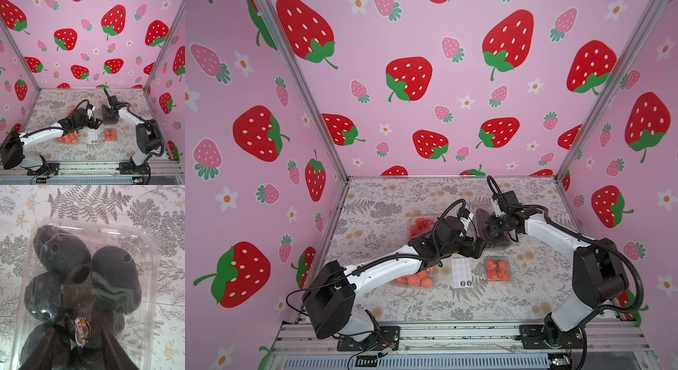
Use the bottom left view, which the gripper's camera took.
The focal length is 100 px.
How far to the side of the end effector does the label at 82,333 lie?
Approximately 4 millimeters right.
